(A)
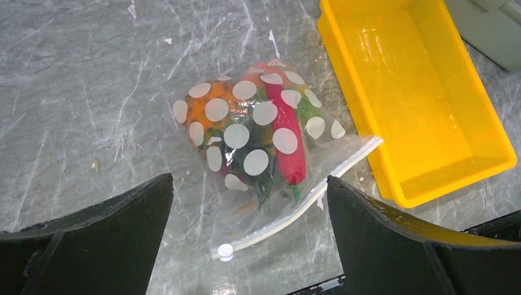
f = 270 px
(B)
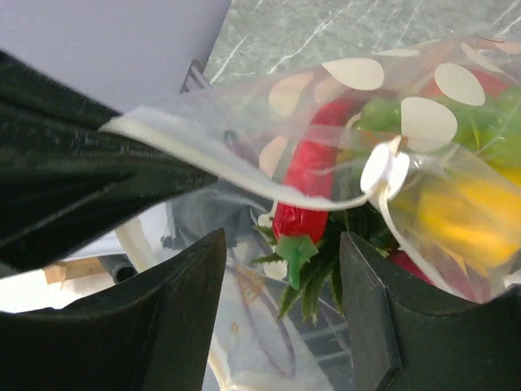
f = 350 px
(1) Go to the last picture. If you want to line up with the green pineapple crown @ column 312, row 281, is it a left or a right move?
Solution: right
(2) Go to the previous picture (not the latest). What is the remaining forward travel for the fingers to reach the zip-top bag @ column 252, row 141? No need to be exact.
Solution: 0.11 m
